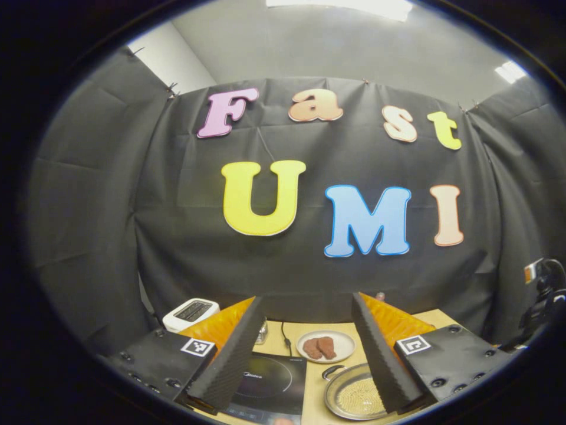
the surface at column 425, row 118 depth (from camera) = 0.689 m.
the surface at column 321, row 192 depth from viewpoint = 0.713 m.
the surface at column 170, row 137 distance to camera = 0.878 m.
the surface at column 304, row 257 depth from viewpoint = 0.701 m.
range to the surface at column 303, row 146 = 0.756 m.
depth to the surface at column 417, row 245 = 0.622 m.
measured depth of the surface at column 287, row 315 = 0.704 m.
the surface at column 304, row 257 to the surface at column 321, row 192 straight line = 0.290 m.
